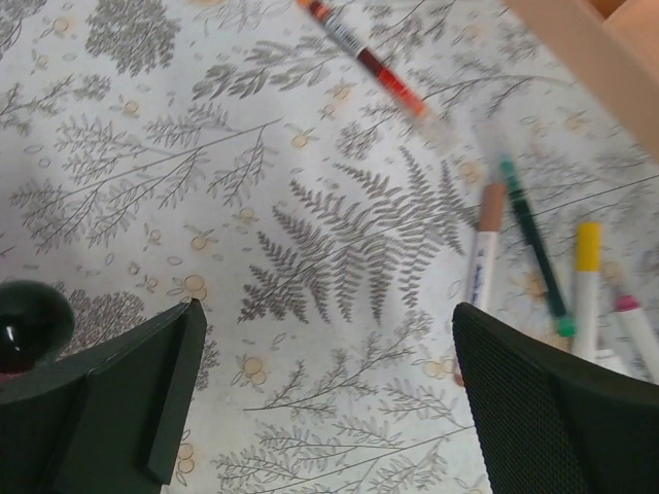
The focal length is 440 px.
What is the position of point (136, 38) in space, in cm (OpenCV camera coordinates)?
(-12.4, -13.4, 28.3)

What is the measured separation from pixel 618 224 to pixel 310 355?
21.1 cm

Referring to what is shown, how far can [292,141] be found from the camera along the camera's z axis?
278 millimetres

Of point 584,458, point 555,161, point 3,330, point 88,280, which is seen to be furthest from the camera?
point 555,161

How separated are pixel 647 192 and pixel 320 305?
0.222 meters

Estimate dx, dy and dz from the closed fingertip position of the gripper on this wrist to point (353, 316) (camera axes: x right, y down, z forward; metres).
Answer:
(0.016, 0.021, 0.116)

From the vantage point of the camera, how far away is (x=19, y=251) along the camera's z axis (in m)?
0.262

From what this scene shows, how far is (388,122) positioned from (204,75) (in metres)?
0.121

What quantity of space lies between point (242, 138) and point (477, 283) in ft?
0.552

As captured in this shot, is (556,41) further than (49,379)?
Yes

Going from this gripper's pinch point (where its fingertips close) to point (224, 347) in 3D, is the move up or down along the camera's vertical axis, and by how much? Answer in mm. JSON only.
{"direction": "down", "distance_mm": 39}

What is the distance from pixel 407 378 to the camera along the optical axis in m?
0.261

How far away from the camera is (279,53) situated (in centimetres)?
28.5

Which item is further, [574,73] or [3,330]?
[574,73]

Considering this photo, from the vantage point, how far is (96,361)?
0.090 meters

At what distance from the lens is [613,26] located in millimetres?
270

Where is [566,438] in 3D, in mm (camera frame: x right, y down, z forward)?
(41, 33, 75)

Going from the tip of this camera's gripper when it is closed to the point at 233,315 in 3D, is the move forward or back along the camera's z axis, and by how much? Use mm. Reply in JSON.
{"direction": "forward", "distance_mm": 113}

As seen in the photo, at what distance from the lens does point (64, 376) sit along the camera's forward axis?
0.270ft

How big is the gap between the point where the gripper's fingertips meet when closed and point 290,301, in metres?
0.118

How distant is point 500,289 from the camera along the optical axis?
0.270m

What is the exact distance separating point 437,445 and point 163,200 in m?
0.219

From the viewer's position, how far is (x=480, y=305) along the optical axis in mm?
256

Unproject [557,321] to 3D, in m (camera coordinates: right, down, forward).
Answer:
(0.138, 0.045, 0.264)

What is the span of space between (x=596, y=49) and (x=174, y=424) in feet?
0.985

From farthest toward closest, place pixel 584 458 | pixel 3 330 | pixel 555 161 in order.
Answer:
pixel 555 161 → pixel 3 330 → pixel 584 458

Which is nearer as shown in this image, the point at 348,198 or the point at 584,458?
the point at 584,458
